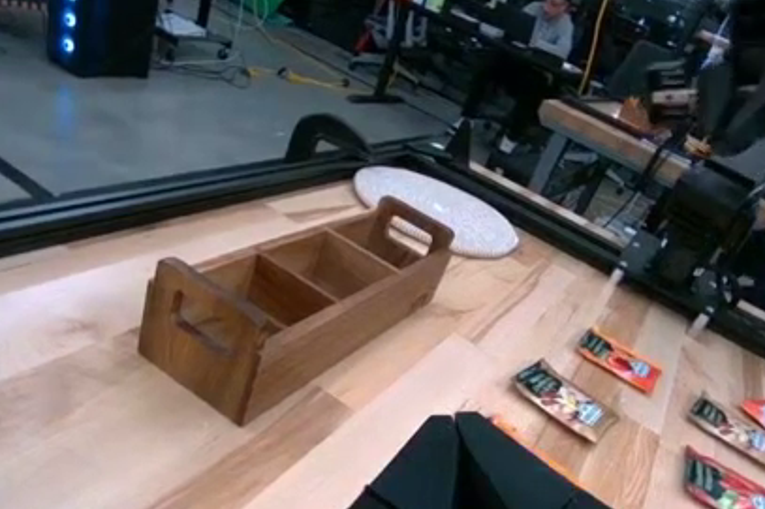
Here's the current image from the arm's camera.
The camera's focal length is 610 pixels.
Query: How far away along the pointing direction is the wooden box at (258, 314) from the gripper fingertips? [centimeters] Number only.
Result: 18.6
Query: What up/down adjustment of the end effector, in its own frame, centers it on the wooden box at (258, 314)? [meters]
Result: 0.035 down
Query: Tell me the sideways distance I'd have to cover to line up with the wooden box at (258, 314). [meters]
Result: 0.081 left
